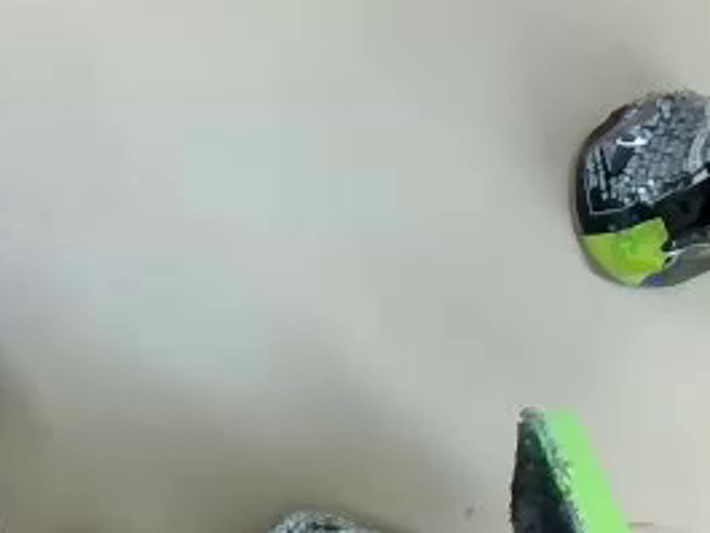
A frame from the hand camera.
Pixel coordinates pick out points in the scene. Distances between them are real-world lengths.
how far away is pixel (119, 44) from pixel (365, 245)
8.7 centimetres.
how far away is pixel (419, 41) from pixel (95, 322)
12.0 centimetres.
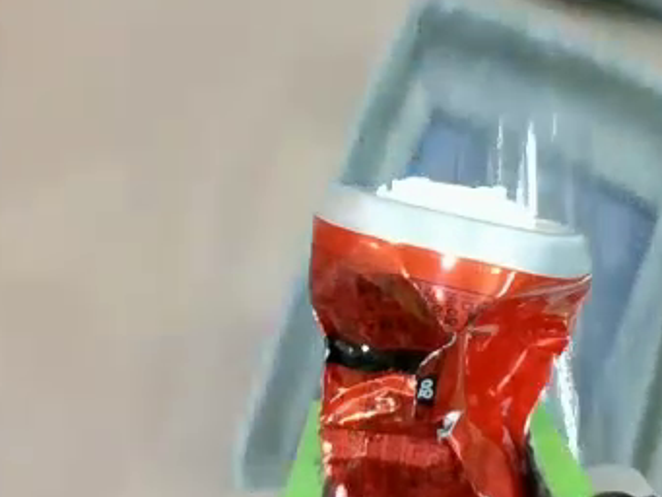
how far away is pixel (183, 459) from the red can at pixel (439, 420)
34.0 centimetres.
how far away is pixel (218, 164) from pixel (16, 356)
19.5 centimetres.
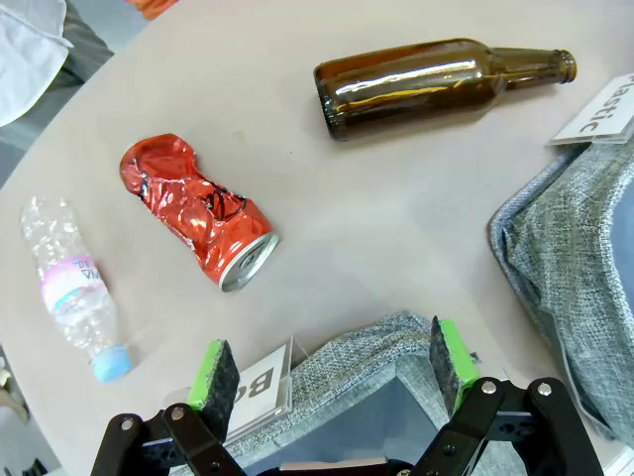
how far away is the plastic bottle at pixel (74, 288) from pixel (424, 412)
26.7 centimetres.
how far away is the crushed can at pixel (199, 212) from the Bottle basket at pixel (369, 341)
12.8 centimetres.
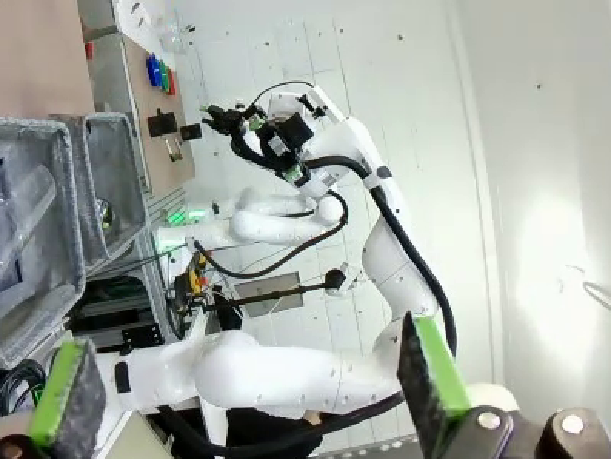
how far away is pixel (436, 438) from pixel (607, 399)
305.3 centimetres.
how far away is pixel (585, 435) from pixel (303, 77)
365.1 centimetres.
